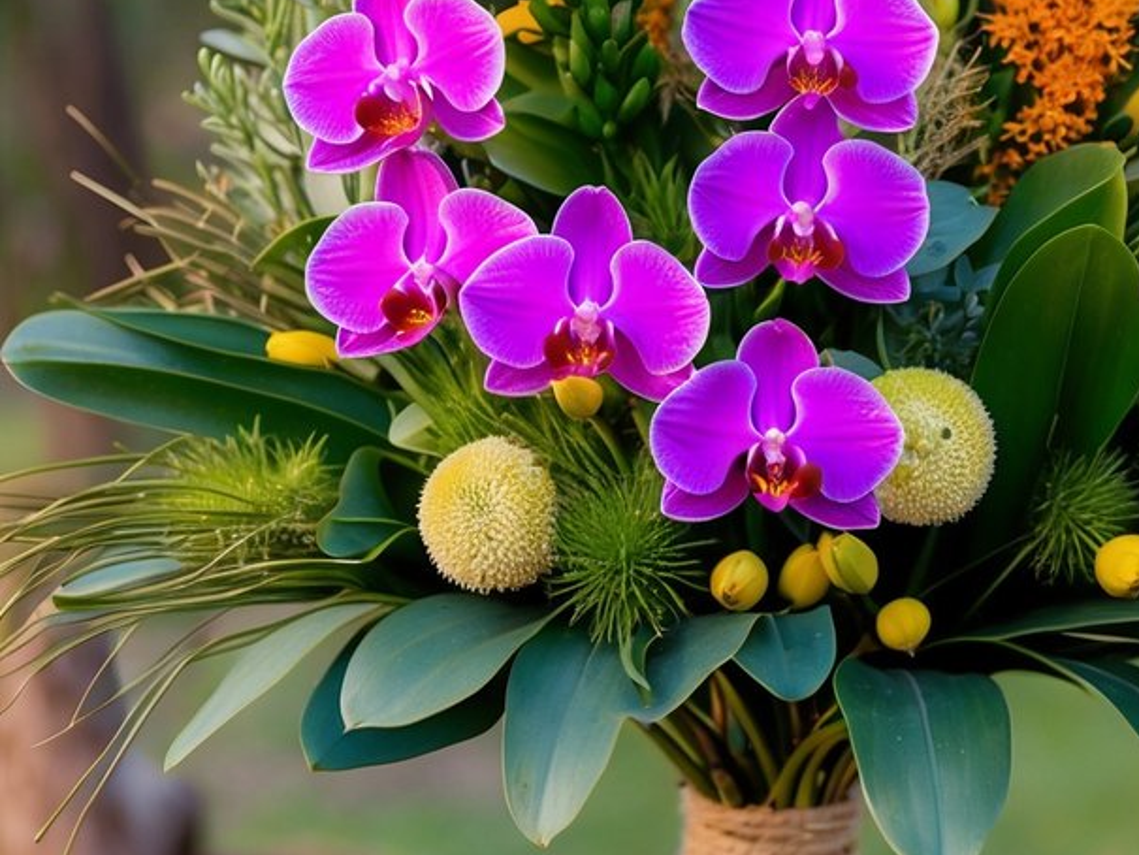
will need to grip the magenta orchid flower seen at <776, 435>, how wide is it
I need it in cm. roughly 7.6 cm
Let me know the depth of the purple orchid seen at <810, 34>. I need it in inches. roughly 42.8 in
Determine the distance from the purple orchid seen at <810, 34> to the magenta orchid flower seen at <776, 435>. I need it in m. roughly 0.122 m
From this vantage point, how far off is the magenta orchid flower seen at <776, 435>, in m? roughly 1.077 m
